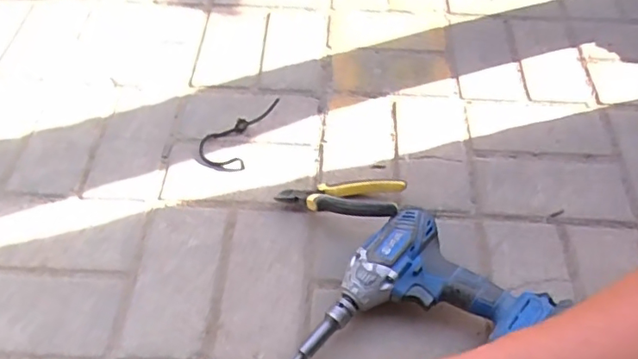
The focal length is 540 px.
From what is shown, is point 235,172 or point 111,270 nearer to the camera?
point 111,270

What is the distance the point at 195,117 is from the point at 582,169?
52.2cm

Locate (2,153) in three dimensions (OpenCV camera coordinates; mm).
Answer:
(-412, -34, 698)

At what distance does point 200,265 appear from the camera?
60.6cm

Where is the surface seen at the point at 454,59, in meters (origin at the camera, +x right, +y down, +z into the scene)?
(0.206, -0.181, 0.813)

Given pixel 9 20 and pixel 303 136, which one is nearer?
pixel 303 136

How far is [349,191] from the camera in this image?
652 millimetres

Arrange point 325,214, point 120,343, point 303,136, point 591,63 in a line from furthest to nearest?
1. point 591,63
2. point 303,136
3. point 325,214
4. point 120,343

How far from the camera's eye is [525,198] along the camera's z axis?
0.67 metres

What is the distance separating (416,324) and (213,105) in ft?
1.32

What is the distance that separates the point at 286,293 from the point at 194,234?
0.438ft

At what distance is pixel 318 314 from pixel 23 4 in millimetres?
705

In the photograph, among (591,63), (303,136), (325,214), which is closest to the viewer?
(325,214)

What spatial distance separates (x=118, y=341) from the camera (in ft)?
1.84

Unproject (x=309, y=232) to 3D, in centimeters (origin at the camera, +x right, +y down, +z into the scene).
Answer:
(-1.1, 6.3, 63.8)

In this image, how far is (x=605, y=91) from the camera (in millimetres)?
822

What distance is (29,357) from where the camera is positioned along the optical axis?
0.55m

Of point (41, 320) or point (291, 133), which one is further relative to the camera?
point (291, 133)

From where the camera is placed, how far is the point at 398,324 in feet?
1.86

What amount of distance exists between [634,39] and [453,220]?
1.639 ft

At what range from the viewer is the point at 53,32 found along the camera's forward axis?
33.64 inches

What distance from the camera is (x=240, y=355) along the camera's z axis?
553mm

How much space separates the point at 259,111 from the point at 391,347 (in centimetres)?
35.6
